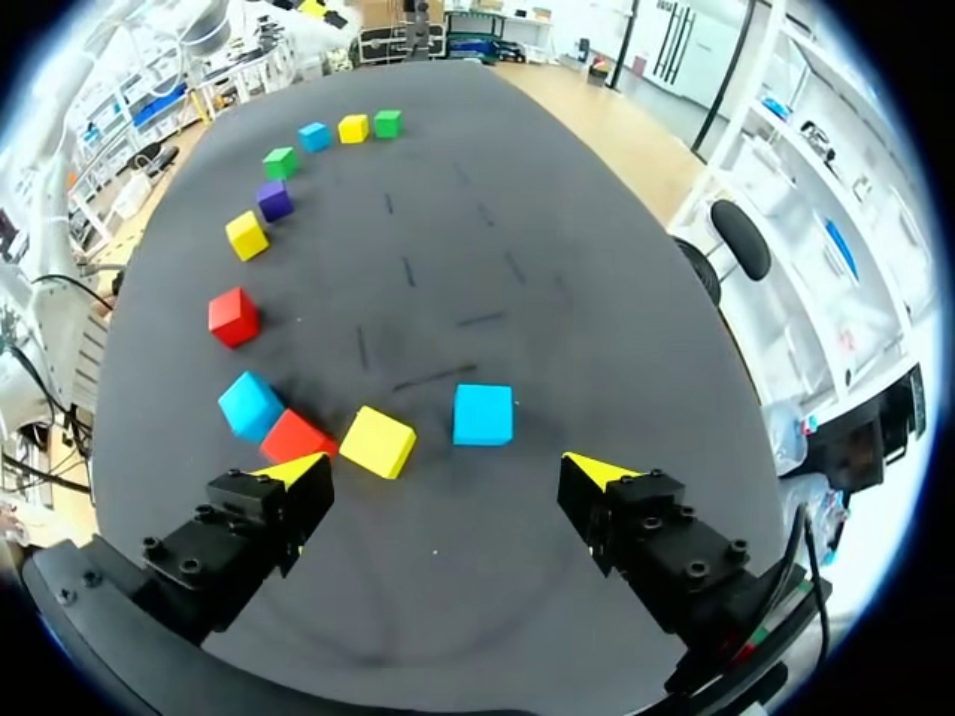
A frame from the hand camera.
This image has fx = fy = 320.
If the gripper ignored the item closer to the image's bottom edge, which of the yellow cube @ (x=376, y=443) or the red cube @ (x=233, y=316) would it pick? the red cube
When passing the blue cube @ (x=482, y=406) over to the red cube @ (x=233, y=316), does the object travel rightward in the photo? no
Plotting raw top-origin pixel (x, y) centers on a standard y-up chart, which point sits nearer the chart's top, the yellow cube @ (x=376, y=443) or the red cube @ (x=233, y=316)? the yellow cube
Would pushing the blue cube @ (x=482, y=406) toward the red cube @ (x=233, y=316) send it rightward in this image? no
